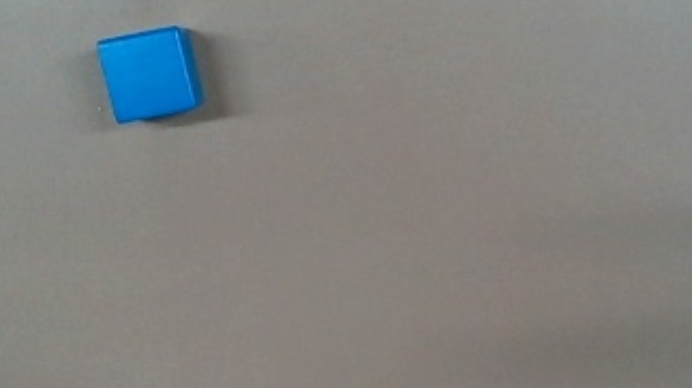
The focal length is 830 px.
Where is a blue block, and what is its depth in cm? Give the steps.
Location: (146, 65)
Edge pixels: (107, 83), (195, 64)
Size in the image = sqrt((195 - 107)^2 + (83 - 64)^2) = 90 px
Physical size: about 5.4 cm
Distance = focal length * physical size / size in the image = 830 * 5.4 / 90 = 49.8 cm
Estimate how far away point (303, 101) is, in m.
0.547
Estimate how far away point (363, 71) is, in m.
0.544
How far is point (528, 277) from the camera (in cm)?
58.5
